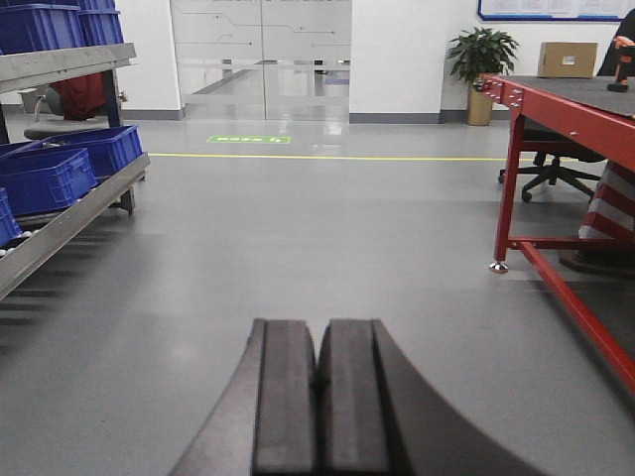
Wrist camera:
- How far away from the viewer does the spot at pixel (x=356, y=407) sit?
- approximately 0.09m
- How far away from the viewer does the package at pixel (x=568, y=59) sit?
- approximately 2.24m
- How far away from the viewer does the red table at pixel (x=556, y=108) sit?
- approximately 1.67m
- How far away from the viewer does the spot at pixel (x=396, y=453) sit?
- approximately 0.08m
